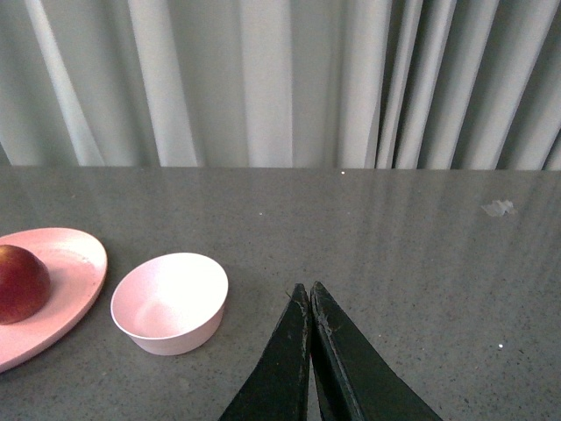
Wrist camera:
Q1. Guess how far the spot at column 3, row 129 is from the lens.
a. 695 millimeters
b. 329 millimeters
A1. a

Q2. Estimate depth: the spot at column 331, row 269.
a. 704 millimeters
b. 1080 millimeters
c. 458 millimeters
d. 1658 millimeters
A2. c

Q3. What is the depth value of the spot at column 35, row 250?
a. 478 millimeters
b. 301 millimeters
A3. a

Q4. Camera distance of the spot at column 275, row 108?
a. 239 millimeters
b. 392 millimeters
c. 642 millimeters
A4. c

Q5. Does the spot at column 439, row 196 appear closer to the camera than the spot at column 436, row 353 in this picture?
a. No
b. Yes
A5. a

